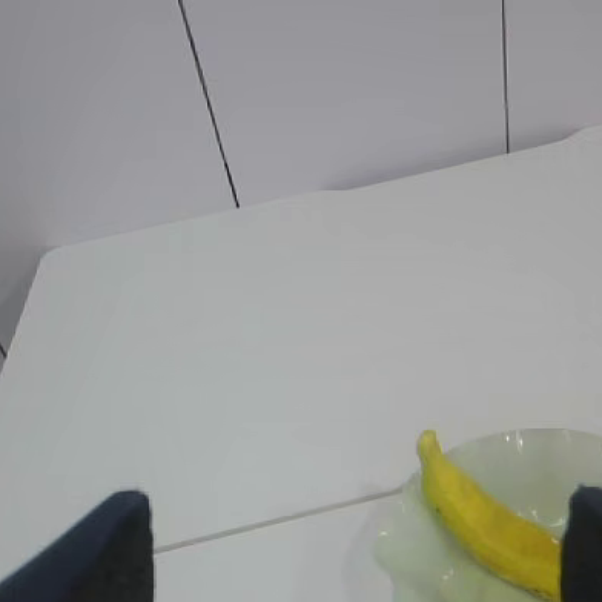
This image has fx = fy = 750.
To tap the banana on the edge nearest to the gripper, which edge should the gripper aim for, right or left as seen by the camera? left
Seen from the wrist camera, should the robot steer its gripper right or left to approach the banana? right
